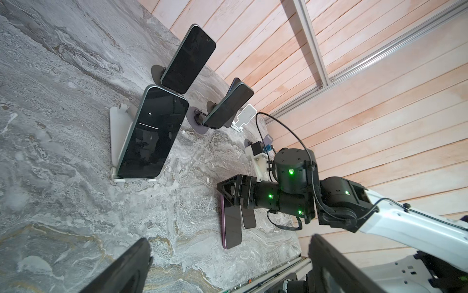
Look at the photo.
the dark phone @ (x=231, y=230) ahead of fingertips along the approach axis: 226 mm
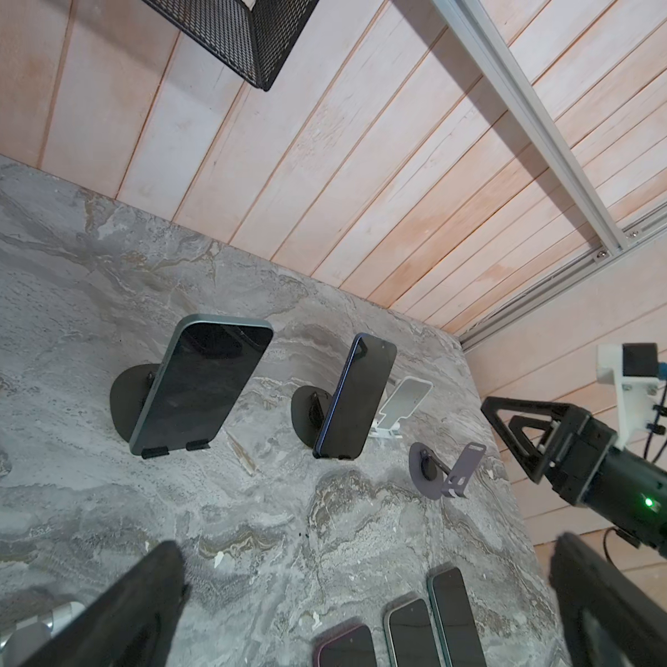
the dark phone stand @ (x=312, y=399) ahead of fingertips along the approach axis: 356 mm
